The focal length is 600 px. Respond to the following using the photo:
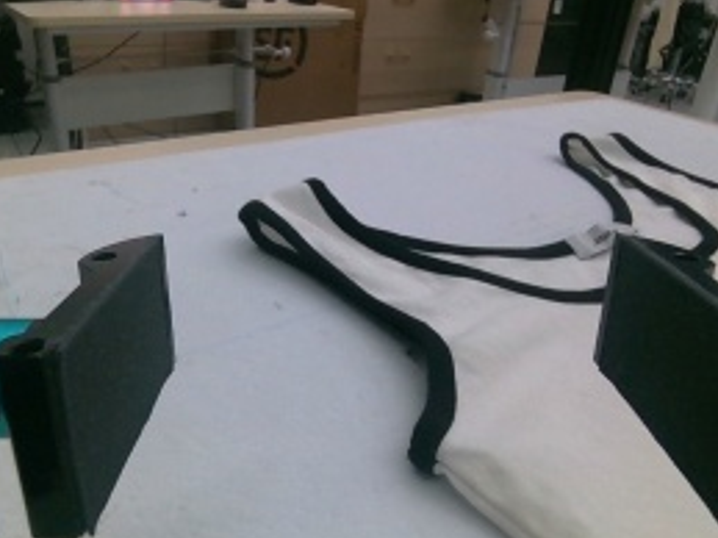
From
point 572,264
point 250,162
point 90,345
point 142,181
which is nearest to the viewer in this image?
point 90,345

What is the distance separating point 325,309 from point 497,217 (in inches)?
5.60

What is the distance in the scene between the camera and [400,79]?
2.74 meters

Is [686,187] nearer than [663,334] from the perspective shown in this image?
No

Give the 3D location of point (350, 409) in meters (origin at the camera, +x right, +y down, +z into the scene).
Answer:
(-0.003, 0.045, 0.195)

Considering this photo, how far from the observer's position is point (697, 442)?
8.4cm

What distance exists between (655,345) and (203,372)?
0.491 ft

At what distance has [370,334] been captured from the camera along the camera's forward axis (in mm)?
232

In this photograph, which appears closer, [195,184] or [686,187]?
[195,184]

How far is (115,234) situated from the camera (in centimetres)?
28.8

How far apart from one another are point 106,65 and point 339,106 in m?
0.94

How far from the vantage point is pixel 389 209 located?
1.113 ft

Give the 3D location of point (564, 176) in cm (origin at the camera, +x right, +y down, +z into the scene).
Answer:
(13.9, -6.3, 41.5)

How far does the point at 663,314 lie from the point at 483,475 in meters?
0.10

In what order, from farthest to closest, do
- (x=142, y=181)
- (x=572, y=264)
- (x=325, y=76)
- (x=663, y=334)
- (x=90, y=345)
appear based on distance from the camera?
(x=325, y=76) > (x=142, y=181) > (x=572, y=264) > (x=663, y=334) > (x=90, y=345)

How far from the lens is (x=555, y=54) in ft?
9.44

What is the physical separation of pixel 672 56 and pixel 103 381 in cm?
272.8

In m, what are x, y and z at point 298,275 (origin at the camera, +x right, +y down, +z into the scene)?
(-0.027, 0.003, 0.267)

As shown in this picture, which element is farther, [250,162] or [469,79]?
[469,79]

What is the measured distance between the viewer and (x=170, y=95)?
180.2 centimetres

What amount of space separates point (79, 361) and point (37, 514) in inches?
0.72

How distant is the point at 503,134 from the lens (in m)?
0.50

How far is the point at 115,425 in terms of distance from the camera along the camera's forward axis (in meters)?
0.08
